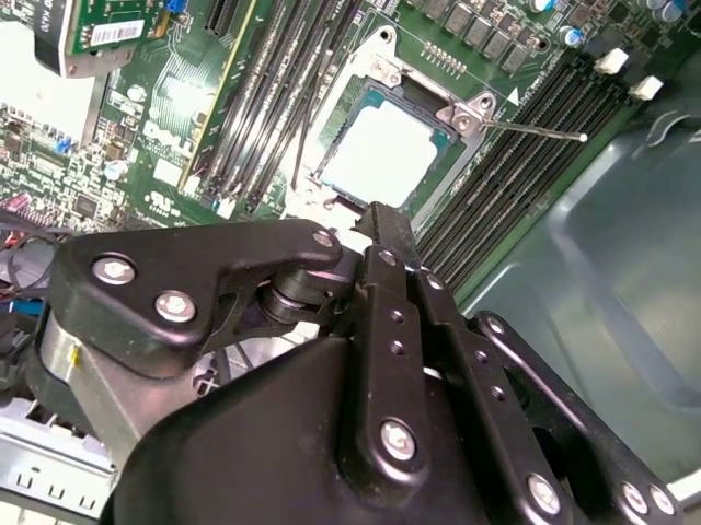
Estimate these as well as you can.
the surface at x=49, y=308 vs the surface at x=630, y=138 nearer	the surface at x=49, y=308
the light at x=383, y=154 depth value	8.4 inches
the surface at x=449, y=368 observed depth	3.8 inches
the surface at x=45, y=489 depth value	10.3 inches
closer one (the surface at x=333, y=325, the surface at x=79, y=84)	the surface at x=333, y=325
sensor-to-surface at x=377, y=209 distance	6.3 inches
